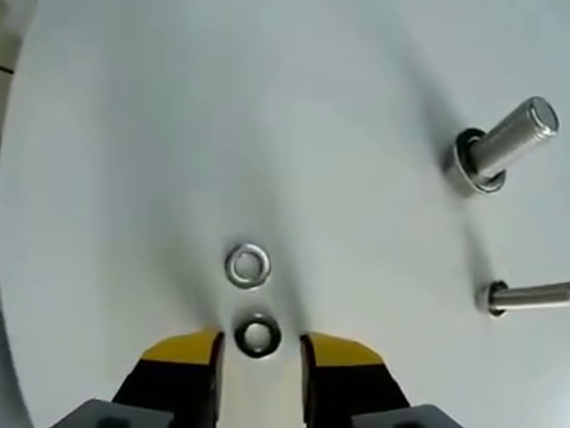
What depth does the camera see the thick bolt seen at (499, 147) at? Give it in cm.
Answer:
Approximately 11.3 centimeters.
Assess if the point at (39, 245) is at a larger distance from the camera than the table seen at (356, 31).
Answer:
No.
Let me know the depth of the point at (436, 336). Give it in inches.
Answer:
Approximately 5.1 inches.
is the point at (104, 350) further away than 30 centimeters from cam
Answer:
No.
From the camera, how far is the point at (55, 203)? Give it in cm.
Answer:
Approximately 12.7 centimeters.
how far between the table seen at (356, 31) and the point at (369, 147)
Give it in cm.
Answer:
Approximately 8.2 centimeters.
